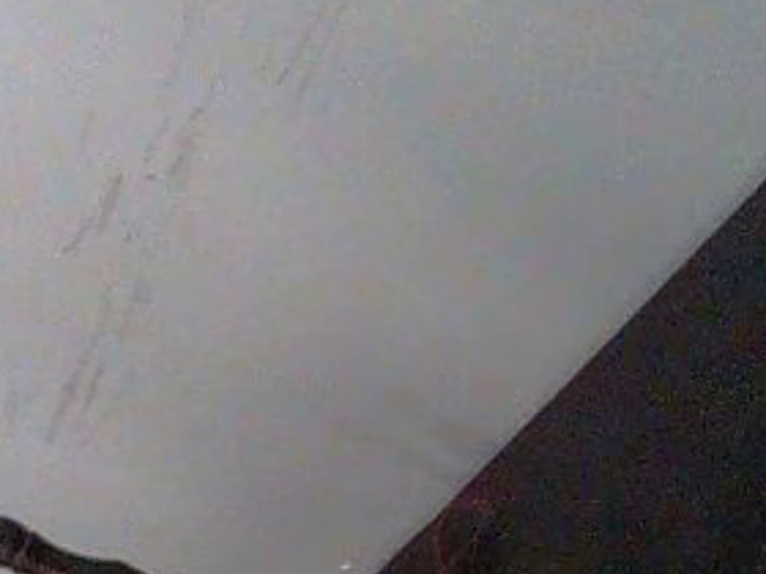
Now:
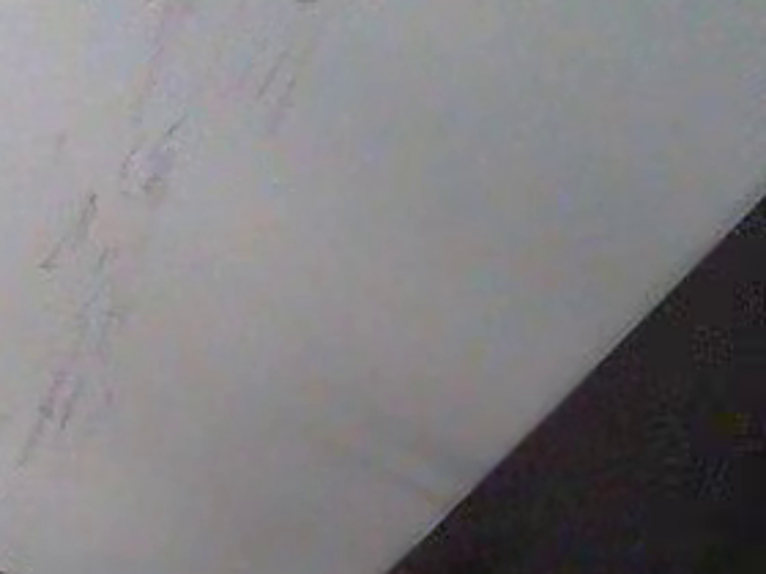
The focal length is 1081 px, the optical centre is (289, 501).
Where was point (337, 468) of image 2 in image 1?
[353, 447]
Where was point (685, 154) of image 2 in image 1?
[691, 138]
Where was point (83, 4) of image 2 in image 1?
out of view
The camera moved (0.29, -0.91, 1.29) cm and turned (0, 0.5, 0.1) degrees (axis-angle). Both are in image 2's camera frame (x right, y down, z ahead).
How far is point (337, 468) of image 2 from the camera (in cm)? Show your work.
In image 1: (353, 447)
Lens distortion: small
Without the rotation = (353, 447) rotated by (0, -0.5, -0.1) degrees = (343, 447)
Disparity in y = 447 - 468 = -21 px
Pixels from centre = 447 - 501 = -54 px
Depth = (focal length · move down - pixels from centre · move ahead) / disparity = (1081 · (-0.91) - (-54) · 1.29) / (-21) = (-983.71 - (-69.66)) / (-21) = -914.05 / (-21) = 43.5 cm
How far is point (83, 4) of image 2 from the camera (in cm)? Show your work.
In image 1: out of view, so can't triangulate
Depth by eye ≈ 32.6 cm
